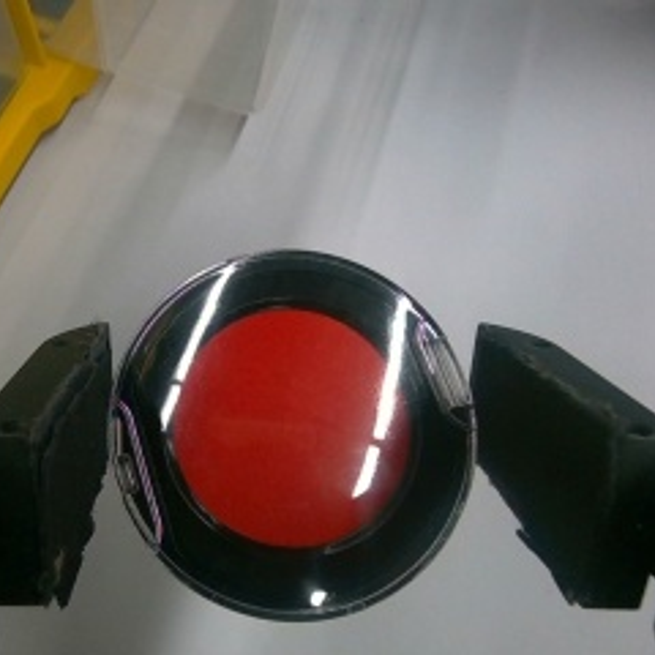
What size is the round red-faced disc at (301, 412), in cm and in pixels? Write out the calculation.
Actual size ≈ 3.3 cm
Endpoints: (241, 533), (346, 323)
Size in pixels = √((346 - 241)² + (533 - 323)²) = 235 px
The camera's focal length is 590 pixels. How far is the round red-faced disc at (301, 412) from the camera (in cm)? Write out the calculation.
Distance = focal length · actual size / size in pixels = 590 · 3.3 / 235 = 8.3 cm
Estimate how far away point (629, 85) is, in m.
0.298
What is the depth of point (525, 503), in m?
0.084
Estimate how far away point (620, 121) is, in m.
0.289
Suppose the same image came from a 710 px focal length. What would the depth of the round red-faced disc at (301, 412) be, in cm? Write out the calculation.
Distance = focal length · actual size / size in pixels = 710 · 3.3 / 235 = 10.0 cm
